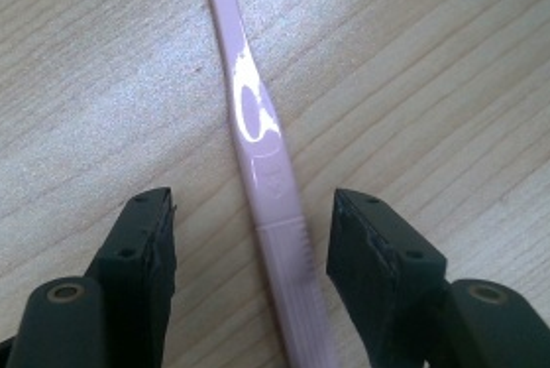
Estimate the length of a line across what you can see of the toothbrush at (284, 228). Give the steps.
True size ≈ 1.3 cm
Endpoints: (258, 235), (306, 224)
Size in the image = √((306 − 258)² + (235 − 224)²) = 49 px
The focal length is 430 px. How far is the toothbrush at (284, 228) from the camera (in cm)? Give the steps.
Distance = focal length × true size / size in the image = 430 × 1.3 / 49 = 11.4 cm
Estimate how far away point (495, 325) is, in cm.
6.3
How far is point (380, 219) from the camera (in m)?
0.084
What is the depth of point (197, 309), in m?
0.117
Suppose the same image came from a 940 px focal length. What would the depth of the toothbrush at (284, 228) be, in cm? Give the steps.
Distance = focal length × true size / size in the image = 940 × 1.3 / 49 = 24.9 cm
